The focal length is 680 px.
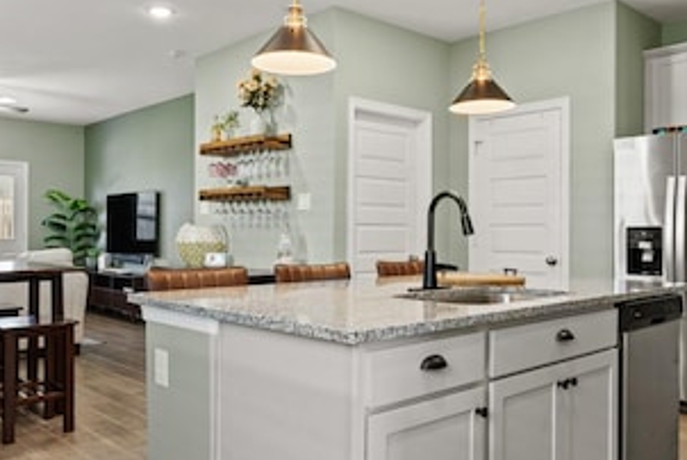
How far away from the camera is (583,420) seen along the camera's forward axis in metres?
2.50

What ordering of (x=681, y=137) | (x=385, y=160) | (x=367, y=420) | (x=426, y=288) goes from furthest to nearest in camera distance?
(x=385, y=160) > (x=681, y=137) > (x=426, y=288) > (x=367, y=420)

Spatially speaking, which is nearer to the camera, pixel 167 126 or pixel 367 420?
pixel 367 420

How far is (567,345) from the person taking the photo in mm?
2394

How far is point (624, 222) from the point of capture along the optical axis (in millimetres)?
4652

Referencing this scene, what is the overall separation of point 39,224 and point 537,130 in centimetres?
737

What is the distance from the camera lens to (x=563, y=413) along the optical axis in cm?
237

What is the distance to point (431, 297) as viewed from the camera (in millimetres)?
2465

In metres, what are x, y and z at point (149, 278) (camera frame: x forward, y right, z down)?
(2.68, -0.79, 0.20)

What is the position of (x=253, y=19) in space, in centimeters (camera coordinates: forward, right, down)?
(508, -69, -157)

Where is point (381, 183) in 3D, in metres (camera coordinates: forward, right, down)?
(5.22, 0.27, -0.35)

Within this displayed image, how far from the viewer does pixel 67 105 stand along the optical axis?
27.9 ft

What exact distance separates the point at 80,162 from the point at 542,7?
748cm

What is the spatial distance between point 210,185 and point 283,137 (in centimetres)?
120

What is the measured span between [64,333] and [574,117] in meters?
3.74

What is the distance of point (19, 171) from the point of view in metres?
9.42

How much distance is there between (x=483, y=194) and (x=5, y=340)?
12.0ft

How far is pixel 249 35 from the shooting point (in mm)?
5475

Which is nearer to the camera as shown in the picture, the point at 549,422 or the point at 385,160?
the point at 549,422

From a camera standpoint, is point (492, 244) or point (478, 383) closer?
point (478, 383)

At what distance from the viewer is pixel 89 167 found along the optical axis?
10009 mm

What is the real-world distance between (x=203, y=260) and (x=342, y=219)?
4.23ft

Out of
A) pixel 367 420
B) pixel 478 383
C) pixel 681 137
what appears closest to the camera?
pixel 367 420
